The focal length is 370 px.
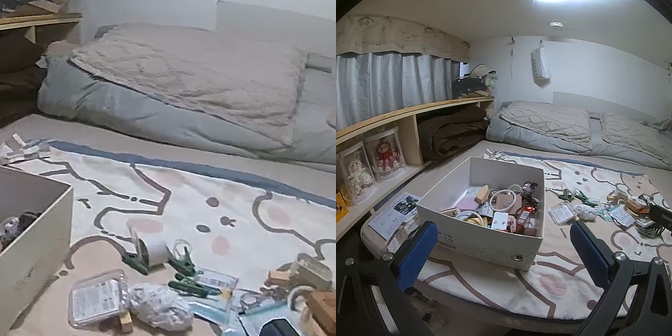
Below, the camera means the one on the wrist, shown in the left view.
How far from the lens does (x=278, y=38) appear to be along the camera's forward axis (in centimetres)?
126.2

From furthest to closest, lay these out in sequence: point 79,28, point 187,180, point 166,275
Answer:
point 79,28, point 187,180, point 166,275

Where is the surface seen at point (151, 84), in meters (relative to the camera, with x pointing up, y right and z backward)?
(0.241, -0.044, -1.045)

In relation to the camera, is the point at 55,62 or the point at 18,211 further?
the point at 55,62

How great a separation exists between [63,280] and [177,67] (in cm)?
77.7

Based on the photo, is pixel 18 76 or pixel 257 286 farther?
pixel 18 76

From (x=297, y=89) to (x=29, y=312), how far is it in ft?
3.219

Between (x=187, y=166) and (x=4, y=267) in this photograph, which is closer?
(x=4, y=267)

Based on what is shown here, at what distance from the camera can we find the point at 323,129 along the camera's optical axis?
3.202 feet

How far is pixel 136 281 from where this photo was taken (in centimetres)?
47.3

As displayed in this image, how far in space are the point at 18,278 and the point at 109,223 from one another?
24.1cm

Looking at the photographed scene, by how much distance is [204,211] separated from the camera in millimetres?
654

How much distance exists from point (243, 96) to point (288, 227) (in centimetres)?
49.3

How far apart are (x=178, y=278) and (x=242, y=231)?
18.4cm

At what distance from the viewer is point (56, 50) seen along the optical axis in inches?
45.41

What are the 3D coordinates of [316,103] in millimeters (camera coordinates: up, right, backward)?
(207, 465, -1078)

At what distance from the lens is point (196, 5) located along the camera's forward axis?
1.317m

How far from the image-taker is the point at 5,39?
1020 mm

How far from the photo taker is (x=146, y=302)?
391mm

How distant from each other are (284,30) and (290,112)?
17.09 inches

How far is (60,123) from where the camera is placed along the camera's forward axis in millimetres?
1060

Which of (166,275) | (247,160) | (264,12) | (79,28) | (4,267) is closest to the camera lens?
(4,267)

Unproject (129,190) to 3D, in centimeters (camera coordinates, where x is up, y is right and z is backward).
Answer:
(-4.4, -7.4, -69.9)
